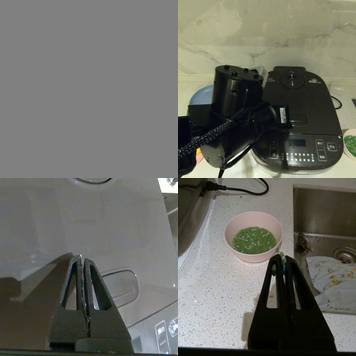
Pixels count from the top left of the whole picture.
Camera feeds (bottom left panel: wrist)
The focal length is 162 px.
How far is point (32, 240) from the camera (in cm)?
14.0
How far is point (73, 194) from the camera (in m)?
0.162
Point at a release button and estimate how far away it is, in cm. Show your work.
Pixel: (122, 286)
Opposite edges: (117, 271), (129, 302)
Size in the image = √((129 - 117)² + (302 - 271)²) = 33 px
Physical size ≈ 3.7 cm
Distance = focal length × physical size / size in the image = 162 × 3.7 / 33 = 18.2 cm
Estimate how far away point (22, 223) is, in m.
0.138
